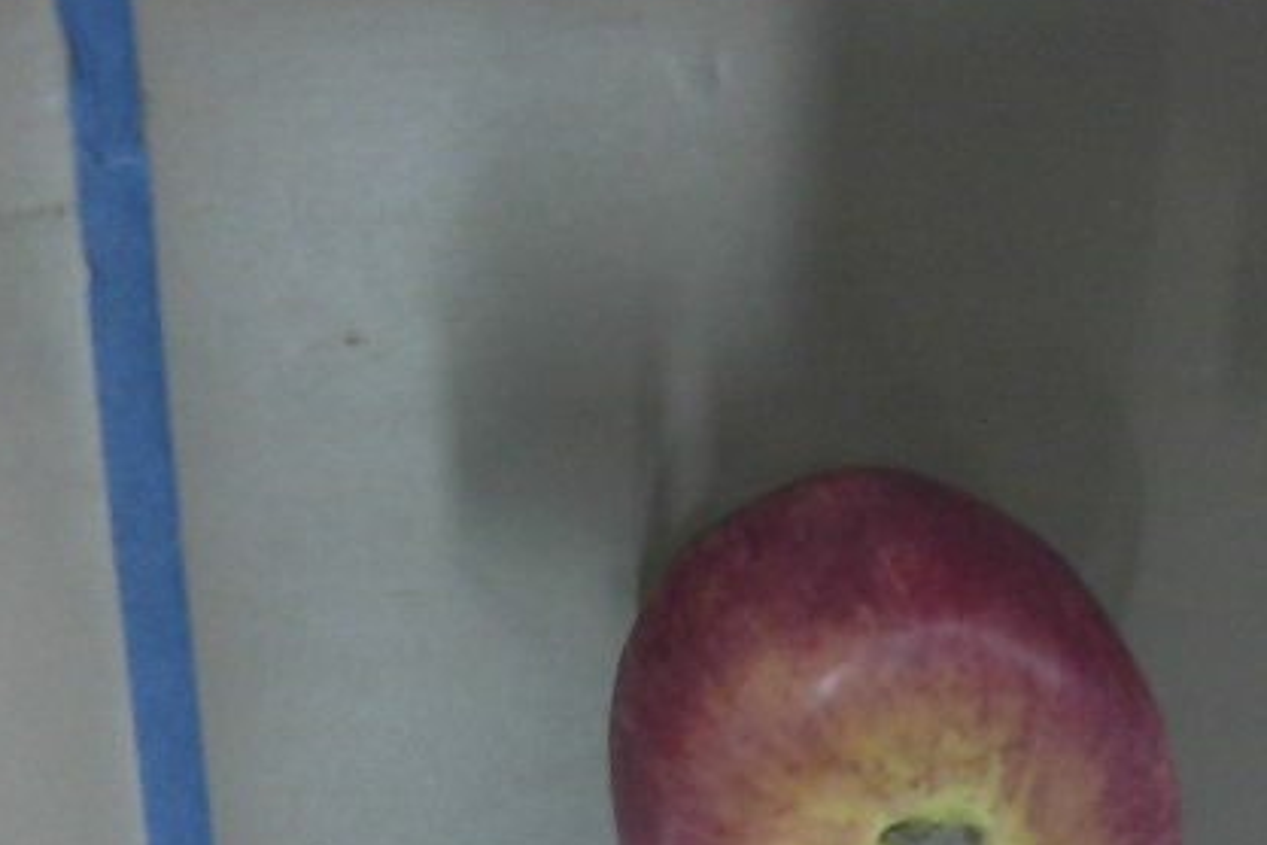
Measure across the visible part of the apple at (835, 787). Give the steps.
Actual span: about 6.9 cm
Edge pixels: (617, 834), (1161, 719)
Span in pixels = sqrt((1161 - 617)^2 + (834 - 719)^2) = 556 px
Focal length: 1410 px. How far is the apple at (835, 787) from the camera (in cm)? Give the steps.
Distance = focal length * actual span / span in pixels = 1410 * 6.9 / 556 = 17.5 cm
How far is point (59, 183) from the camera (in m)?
0.194
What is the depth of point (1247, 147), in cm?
21.1
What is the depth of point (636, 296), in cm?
20.7
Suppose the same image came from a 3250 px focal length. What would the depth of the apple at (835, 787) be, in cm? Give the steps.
Distance = focal length * actual span / span in pixels = 3250 * 6.9 / 556 = 40.3 cm
